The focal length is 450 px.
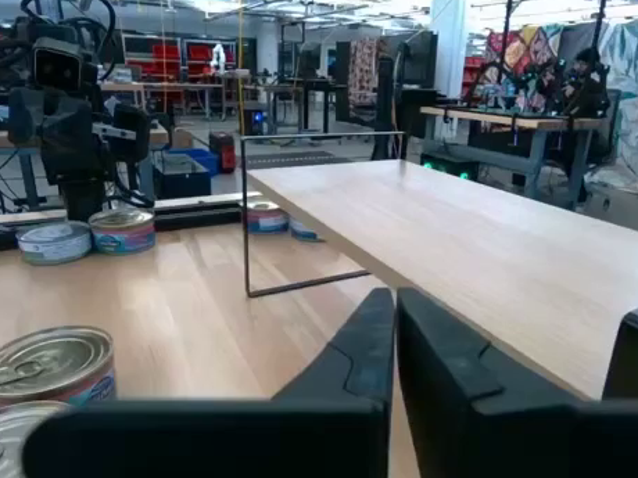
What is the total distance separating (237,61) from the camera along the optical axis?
14.488 feet

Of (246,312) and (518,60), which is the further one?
(518,60)

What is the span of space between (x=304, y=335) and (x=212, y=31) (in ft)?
14.886

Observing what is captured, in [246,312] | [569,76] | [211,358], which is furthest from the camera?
[569,76]

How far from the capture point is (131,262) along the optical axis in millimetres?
608

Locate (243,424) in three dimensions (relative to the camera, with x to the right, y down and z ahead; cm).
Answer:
(-0.6, 1.5, 3.5)

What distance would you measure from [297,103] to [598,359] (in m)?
4.547

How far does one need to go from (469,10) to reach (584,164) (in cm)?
205.5

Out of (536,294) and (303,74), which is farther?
(303,74)

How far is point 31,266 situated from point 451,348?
0.646m

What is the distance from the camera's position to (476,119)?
3.332 meters

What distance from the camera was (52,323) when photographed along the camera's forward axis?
45.7cm

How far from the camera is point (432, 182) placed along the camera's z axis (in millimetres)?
462

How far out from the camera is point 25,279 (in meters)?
0.553

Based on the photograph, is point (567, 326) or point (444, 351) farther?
point (567, 326)

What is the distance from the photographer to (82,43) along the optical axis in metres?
0.555

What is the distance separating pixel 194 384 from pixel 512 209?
29.8 cm

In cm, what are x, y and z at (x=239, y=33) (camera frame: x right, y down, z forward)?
(-75.5, -196.1, 434.7)

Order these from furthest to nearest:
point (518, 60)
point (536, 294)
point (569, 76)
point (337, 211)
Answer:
point (518, 60)
point (569, 76)
point (337, 211)
point (536, 294)

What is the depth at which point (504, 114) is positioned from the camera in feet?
10.290

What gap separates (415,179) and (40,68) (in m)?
0.418

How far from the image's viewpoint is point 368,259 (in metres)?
0.266

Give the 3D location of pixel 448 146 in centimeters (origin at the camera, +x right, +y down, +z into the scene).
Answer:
(108.4, -77.4, 370.1)
